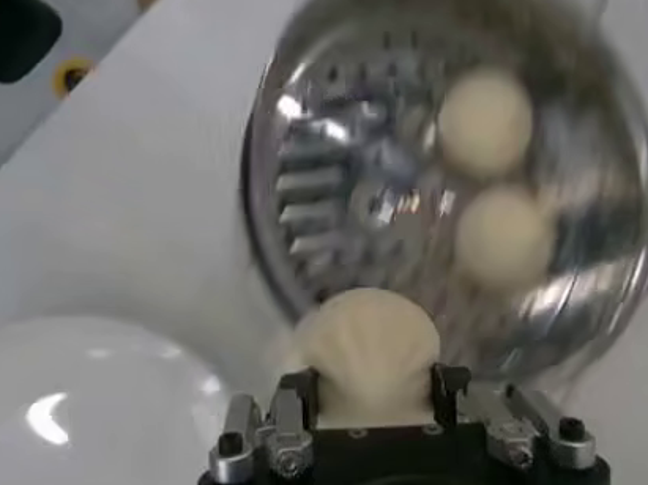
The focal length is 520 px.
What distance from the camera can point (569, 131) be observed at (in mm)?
432

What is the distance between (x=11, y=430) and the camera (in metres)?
0.432

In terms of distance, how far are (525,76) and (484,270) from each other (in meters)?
0.175

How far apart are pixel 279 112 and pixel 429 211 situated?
0.137 m

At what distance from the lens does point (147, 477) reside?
453 mm

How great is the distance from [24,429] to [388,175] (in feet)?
1.198

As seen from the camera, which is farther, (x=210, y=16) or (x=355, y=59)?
(x=210, y=16)

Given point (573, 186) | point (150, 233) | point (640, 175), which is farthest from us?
point (150, 233)

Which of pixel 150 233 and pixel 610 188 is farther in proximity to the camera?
pixel 150 233

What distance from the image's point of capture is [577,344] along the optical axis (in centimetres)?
35.5

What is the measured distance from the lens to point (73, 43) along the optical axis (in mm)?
967

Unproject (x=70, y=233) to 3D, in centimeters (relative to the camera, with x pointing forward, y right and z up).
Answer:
(47.3, -22.6, 0.7)

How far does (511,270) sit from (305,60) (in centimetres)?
21.4

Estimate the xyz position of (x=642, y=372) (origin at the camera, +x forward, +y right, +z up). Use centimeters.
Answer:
(60.9, 39.1, -15.9)

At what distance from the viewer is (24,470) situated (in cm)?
43.2

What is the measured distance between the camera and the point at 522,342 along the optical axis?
38.2 centimetres

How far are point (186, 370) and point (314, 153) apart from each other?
22.8cm

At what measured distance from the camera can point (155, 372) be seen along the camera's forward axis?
0.464 metres

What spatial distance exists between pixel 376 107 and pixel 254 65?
0.632 feet

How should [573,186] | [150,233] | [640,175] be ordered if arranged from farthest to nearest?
[150,233], [573,186], [640,175]

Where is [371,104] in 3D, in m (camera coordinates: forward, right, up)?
(0.406, 0.037, 0.107)

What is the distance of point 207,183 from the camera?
20.24 inches

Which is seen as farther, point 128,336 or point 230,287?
point 230,287
